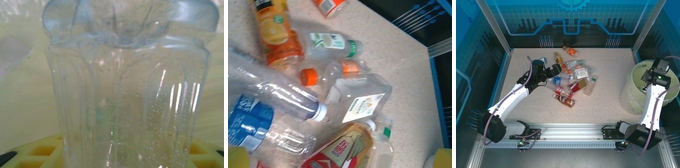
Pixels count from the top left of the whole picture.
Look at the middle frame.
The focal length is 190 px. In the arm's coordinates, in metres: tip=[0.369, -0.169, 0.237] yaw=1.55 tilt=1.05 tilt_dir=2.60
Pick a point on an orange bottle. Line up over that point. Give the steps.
Orange bottle: at (275, 26)
Where the gripper would land: (233, 158)
Offset right in the image: about 0.008 m
Offset up in the image: about 0.187 m
Image right, in the arm's axes = (cos(yaw), sin(yaw)) = (cos(1.55), sin(1.55)) = (0.021, 1.000)
Image up, in the arm's axes = (-sin(yaw), cos(yaw)) = (-1.000, 0.021)
Move = offset right * image right + offset up * image up = 0.008 * (0.021, 1.000) + 0.187 * (-1.000, 0.021) = (-0.187, 0.012) m
Goal = tip + move = (0.369, -0.169) + (-0.187, 0.012) = (0.182, -0.157) m
Distance to move = sqrt((-0.187)^2 + 0.012^2) = 0.187 m
Lined up before moving (within 0.02 m)? 0.187 >= 0.02, so no
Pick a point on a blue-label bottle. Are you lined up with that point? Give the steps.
Blue-label bottle: at (245, 122)
Where the gripper would land: (233, 158)
Offset right in the image: about -0.009 m, after correcting for the viewing angle (in raw pixels, the point is right of the landing spot)
Offset up in the image: about 0.040 m
Image right, in the arm's axes = (cos(yaw), sin(yaw)) = (cos(1.55), sin(1.55)) = (0.021, 1.000)
Image up, in the arm's axes = (-sin(yaw), cos(yaw)) = (-1.000, 0.021)
Move = offset right * image right + offset up * image up = -0.009 * (0.021, 1.000) + 0.040 * (-1.000, 0.021) = (-0.040, -0.008) m
Goal = tip + move = (0.369, -0.169) + (-0.040, -0.008) = (0.329, -0.177) m
Distance to move = sqrt((-0.040)^2 + (-0.008)^2) = 0.041 m
Lined up (within 0.02 m)? 0.041 >= 0.02, so no
